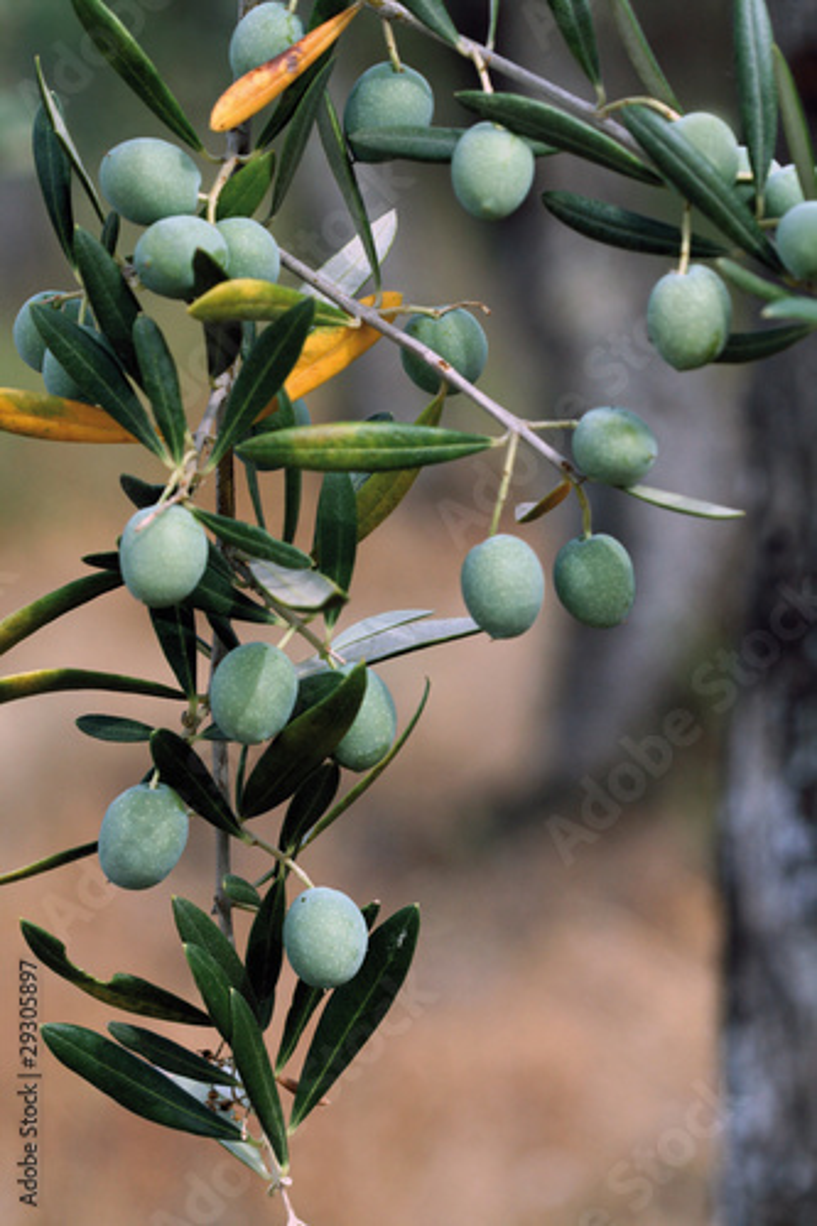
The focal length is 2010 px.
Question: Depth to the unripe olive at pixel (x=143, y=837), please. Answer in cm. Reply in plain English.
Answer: The z-distance from the camera to the unripe olive at pixel (x=143, y=837) is 40.7 cm.

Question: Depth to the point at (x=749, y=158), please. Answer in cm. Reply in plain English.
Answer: The z-distance from the camera to the point at (x=749, y=158) is 38.5 cm.

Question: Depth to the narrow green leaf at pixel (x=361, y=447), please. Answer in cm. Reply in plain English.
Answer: The z-distance from the camera to the narrow green leaf at pixel (x=361, y=447) is 38.9 cm.

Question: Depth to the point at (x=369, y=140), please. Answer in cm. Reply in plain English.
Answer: The z-distance from the camera to the point at (x=369, y=140) is 41.3 cm.

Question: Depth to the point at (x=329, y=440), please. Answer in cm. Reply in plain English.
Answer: The z-distance from the camera to the point at (x=329, y=440) is 38.6 cm.

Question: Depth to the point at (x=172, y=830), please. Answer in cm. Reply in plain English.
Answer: The z-distance from the camera to the point at (x=172, y=830) is 41.1 cm.

